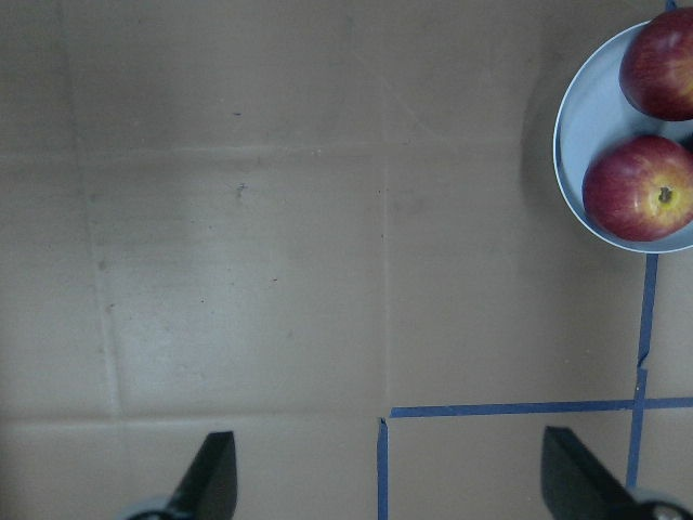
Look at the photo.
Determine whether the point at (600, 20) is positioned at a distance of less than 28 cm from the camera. No
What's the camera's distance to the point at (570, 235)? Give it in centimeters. I'd estimate 43.1 cm.
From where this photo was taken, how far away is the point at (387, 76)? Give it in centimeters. The point at (387, 76) sits about 40.4 cm away.
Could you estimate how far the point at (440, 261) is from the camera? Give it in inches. It's roughly 17.1 in from the lens.
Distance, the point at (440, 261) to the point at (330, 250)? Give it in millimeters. Close to 95 mm.
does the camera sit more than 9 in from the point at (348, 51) Yes
